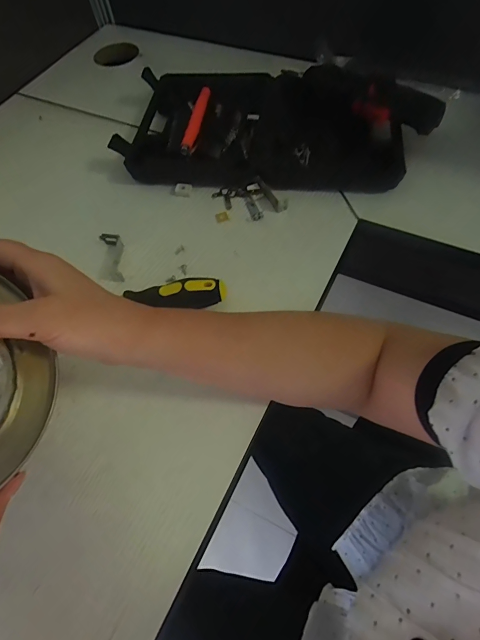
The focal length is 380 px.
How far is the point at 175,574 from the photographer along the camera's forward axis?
0.288m

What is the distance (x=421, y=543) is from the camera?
25.9 centimetres

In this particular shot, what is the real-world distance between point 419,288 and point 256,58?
43.7 centimetres

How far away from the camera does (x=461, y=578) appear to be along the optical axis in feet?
0.726

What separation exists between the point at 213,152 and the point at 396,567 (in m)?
0.475

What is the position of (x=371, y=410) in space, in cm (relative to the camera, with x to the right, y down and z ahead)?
(11.3, 7.8, 32.6)

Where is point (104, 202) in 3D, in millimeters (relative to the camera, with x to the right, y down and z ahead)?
(-173, -150, 483)

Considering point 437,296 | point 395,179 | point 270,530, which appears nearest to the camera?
point 395,179

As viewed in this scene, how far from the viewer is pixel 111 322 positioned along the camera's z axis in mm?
234

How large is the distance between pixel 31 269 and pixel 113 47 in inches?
25.28

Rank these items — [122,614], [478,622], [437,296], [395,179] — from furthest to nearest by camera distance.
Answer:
[437,296] > [395,179] > [122,614] > [478,622]

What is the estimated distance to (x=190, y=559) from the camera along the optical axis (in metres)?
0.294

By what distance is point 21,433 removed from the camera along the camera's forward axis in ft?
0.750

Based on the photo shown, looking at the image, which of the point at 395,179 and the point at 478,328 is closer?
the point at 395,179

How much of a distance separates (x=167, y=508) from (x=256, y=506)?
721mm

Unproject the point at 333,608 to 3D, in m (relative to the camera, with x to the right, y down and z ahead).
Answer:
(0.113, 0.349, 0.458)

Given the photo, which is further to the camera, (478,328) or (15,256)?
(478,328)

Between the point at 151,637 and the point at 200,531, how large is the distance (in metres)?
0.072

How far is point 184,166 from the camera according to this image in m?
0.495

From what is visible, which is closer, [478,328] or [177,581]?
[177,581]

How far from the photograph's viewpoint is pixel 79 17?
70.0 cm

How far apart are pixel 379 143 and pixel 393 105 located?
43mm

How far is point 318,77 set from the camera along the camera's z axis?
505 millimetres
